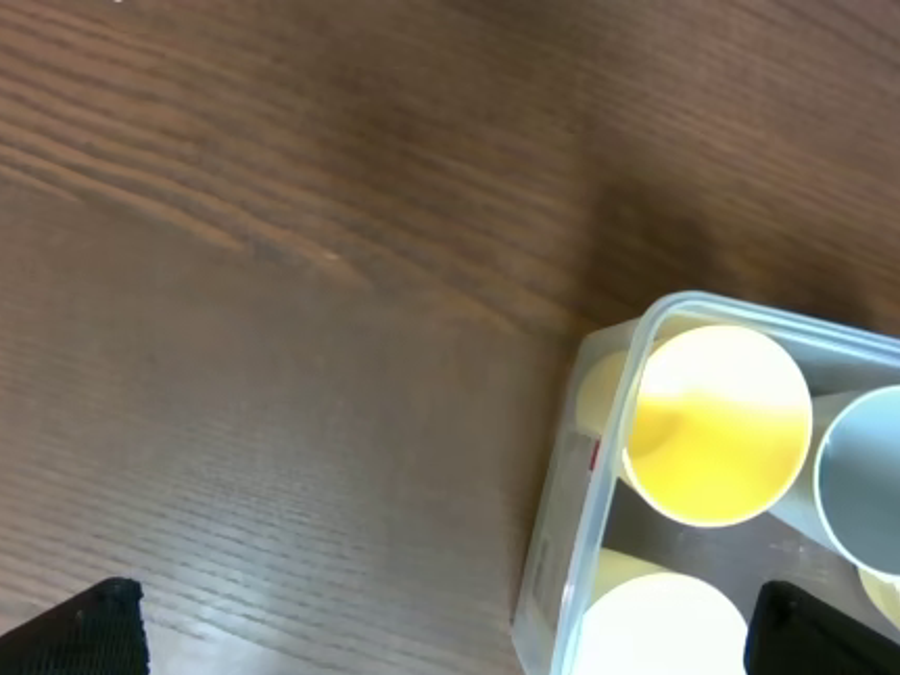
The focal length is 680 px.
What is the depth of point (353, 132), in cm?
32.1
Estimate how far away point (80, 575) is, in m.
0.309
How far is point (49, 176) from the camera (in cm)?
30.3
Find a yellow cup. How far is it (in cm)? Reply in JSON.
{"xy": [721, 419], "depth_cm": 30.2}
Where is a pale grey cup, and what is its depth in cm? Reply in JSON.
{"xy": [888, 498], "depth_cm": 29.8}
